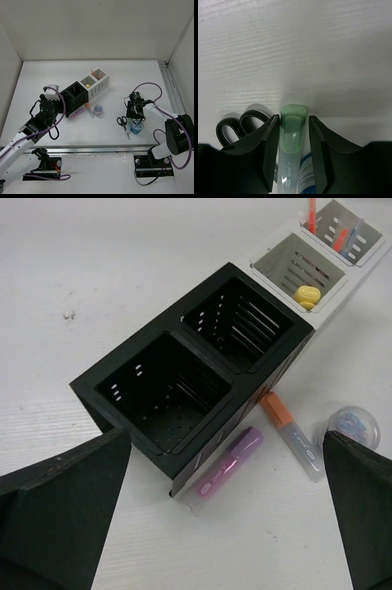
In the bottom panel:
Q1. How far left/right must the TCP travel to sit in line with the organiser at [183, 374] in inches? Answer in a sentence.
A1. Compared with the fingertips, the organiser at [183, 374] sits off to the side by 2 inches to the left.

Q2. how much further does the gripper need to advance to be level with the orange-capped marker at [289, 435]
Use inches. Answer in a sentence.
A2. The remaining forward travel before the fingers are even with the orange-capped marker at [289, 435] is 5 inches.

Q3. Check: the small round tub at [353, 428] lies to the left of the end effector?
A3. No.

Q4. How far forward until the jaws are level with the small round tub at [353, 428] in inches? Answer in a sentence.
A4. In the pointing direction, the distance still to close between the jaws and the small round tub at [353, 428] is 5 inches.

